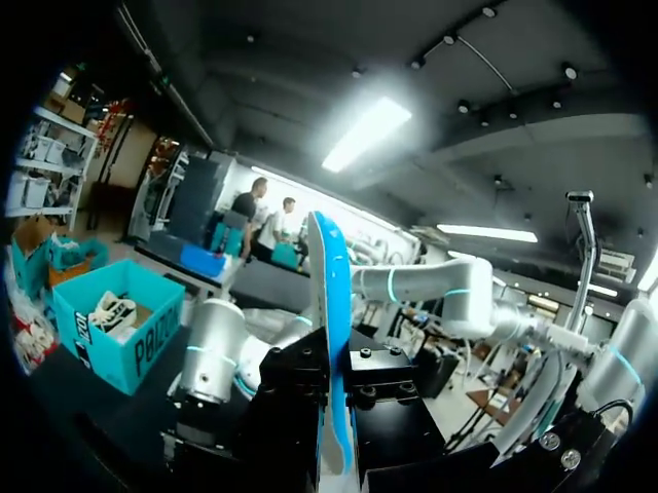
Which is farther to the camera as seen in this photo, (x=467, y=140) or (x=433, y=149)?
(x=433, y=149)

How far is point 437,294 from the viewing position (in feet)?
1.538

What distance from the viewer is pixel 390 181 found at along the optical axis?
13.317ft

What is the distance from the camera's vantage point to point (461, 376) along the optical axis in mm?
2643

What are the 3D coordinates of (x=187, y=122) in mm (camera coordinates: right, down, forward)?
(-3083, -2712, 3156)

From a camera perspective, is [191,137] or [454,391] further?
[191,137]

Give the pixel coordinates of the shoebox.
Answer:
(135, 344)

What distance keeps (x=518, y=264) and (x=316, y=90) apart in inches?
214.69

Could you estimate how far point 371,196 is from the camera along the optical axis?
4774 millimetres

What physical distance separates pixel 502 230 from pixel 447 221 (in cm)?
163.5

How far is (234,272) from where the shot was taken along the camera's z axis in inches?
64.08

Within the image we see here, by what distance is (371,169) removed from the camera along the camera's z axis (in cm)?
370.2

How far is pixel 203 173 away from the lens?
160.5 centimetres

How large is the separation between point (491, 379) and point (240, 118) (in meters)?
6.816

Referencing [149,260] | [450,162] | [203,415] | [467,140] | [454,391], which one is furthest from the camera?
[450,162]

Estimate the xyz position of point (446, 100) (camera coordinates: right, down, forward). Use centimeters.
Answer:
(117.8, -160.3, 164.5)

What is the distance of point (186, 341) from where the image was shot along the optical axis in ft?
1.821

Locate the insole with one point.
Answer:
(330, 338)

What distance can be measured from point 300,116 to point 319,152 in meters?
1.012
